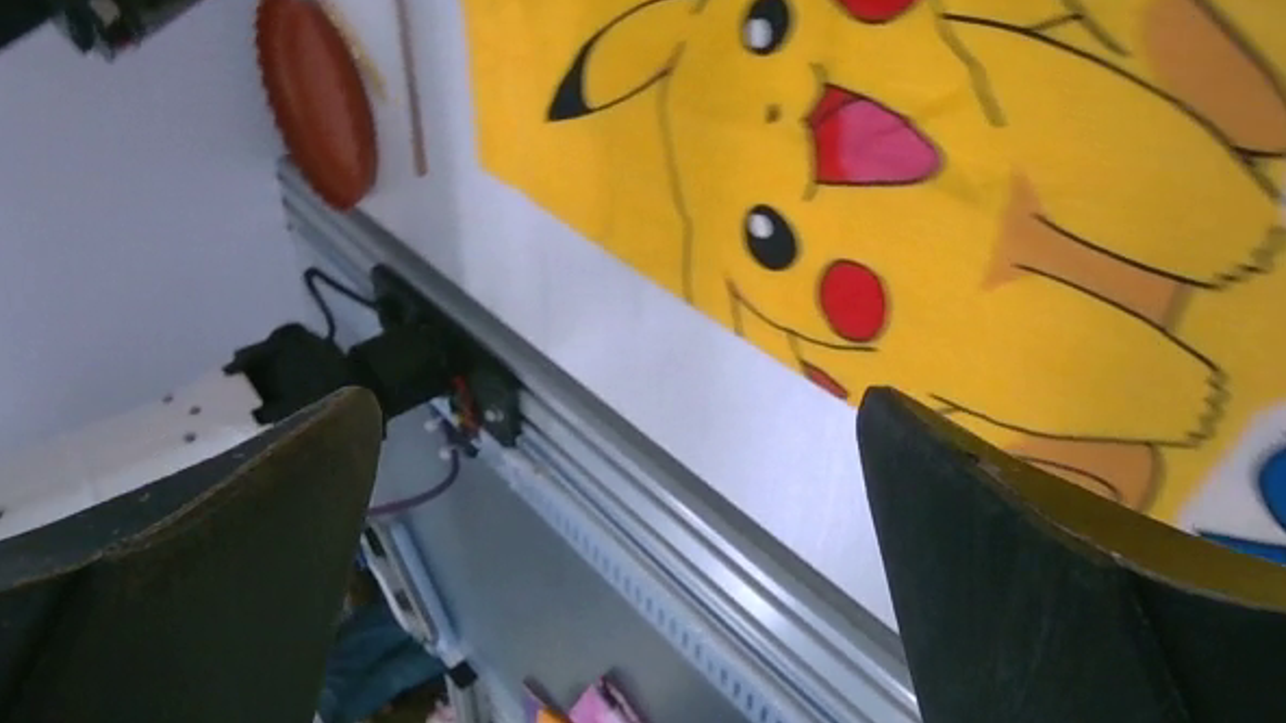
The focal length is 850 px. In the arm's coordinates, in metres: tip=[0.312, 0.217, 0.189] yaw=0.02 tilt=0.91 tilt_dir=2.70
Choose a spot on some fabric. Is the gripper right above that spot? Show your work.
Fabric: at (926, 64)
Going straight down, the gripper lands at: (1059, 169)
Error right in the image ~ -0.048 m
Error up in the image ~ 0.022 m
Image right, in the arm's axes = (cos(yaw), sin(yaw)) = (cos(0.02), sin(0.02)) = (1.000, 0.020)
Image up, in the arm's axes = (-sin(yaw), cos(yaw)) = (-0.020, 1.000)
Move = error right * image right + error up * image up = -0.048 * (1.000, 0.020) + 0.022 * (-0.020, 1.000) = (-0.048, 0.021) m
New position = tip + move = (0.312, 0.217) + (-0.048, 0.021) = (0.264, 0.238) m
Distance to move = sqrt((-0.048)**2 + 0.021**2) = 0.052 m
Lined up (within 0.02 m)? 0.052 >= 0.02, so no
